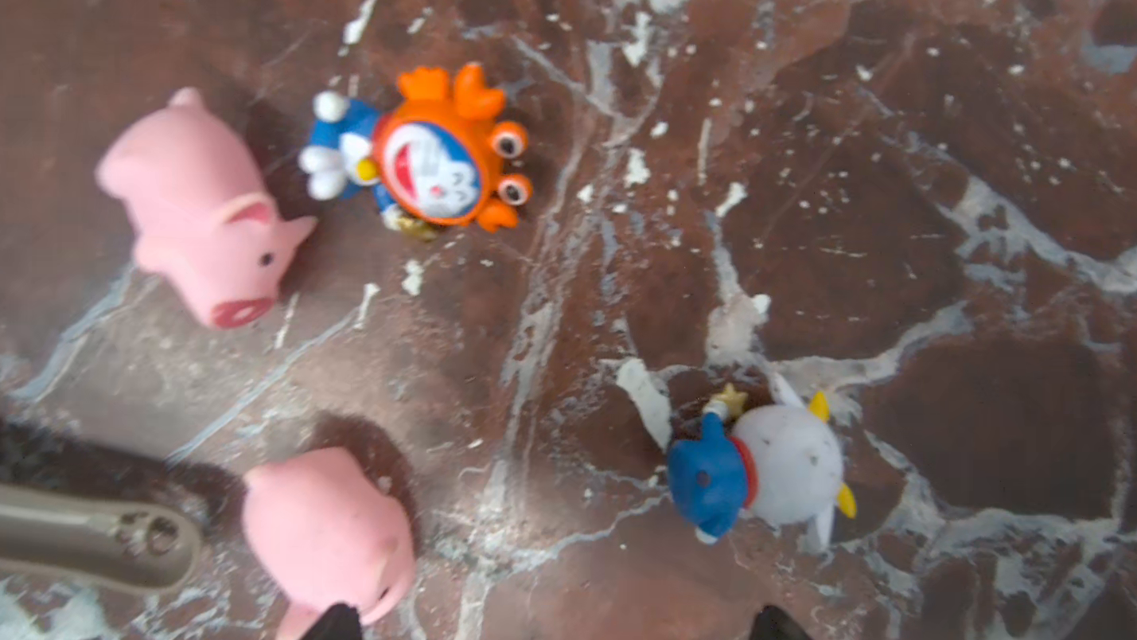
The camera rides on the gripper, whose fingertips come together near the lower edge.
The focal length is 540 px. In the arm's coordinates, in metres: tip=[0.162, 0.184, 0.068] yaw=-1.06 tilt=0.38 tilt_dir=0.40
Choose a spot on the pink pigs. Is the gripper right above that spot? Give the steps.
Pink pigs: pixel (199, 213)
Spot straight below the gripper: (531, 486)
Error right in the image ≈ -0.072 m
Error up in the image ≈ 0.070 m
Image right, in the arm's axes = (cos(yaw), sin(yaw)) = (cos(-1.06), sin(-1.06)) = (0.489, -0.872)
Image up, in the arm's axes = (-sin(yaw), cos(yaw)) = (0.872, 0.489)
Move = error right * image right + error up * image up = -0.072 * (0.489, -0.872) + 0.070 * (0.872, 0.489) = (0.026, 0.097) m
Goal = tip + move = (0.162, 0.184) + (0.026, 0.097) = (0.188, 0.281) m
Distance to move = sqrt(0.026^2 + 0.097^2) = 0.100 m
Lined up (within 0.02 m)? 0.100 >= 0.02, so no
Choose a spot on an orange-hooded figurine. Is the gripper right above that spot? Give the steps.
Orange-hooded figurine: pixel (440, 156)
Spot straight below the gripper: (531, 486)
Error right in the image ≈ -0.021 m
Error up in the image ≈ 0.082 m
Image right, in the arm's axes = (cos(yaw), sin(yaw)) = (cos(-1.06), sin(-1.06)) = (0.489, -0.872)
Image up, in the arm's axes = (-sin(yaw), cos(yaw)) = (0.872, 0.489)
Move = error right * image right + error up * image up = -0.021 * (0.489, -0.872) + 0.082 * (0.872, 0.489) = (0.061, 0.058) m
Goal = tip + move = (0.162, 0.184) + (0.061, 0.058) = (0.223, 0.242) m
Distance to move = sqrt(0.061^2 + 0.058^2) = 0.084 m
Lined up (within 0.02 m)? 0.084 >= 0.02, so no
